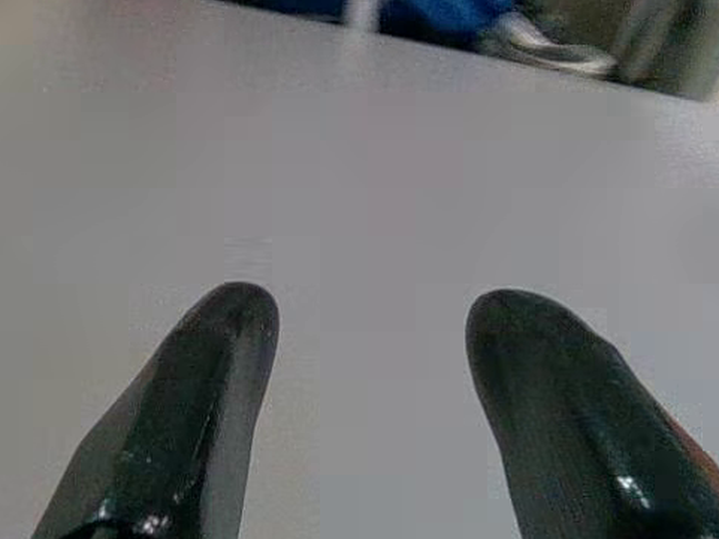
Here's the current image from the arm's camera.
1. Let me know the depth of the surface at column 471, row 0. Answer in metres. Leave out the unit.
0.855
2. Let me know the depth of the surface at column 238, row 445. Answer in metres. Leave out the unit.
0.076
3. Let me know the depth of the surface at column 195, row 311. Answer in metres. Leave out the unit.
0.085
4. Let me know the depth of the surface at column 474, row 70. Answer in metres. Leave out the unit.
0.736
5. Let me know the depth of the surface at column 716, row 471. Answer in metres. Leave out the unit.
0.067
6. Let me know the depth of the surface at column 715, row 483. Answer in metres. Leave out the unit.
0.064
